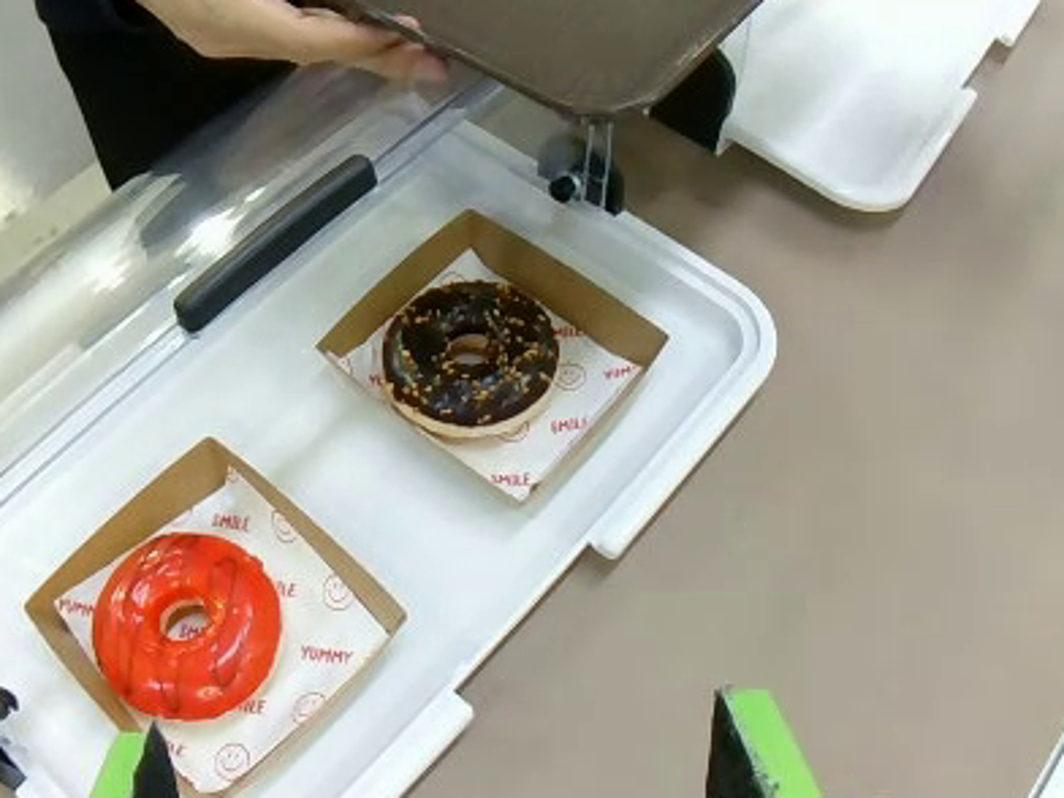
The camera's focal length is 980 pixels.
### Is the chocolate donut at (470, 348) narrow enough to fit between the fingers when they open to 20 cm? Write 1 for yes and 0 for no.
1

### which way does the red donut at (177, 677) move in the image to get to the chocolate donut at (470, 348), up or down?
Up

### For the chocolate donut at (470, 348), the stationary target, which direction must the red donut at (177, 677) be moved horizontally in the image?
Right

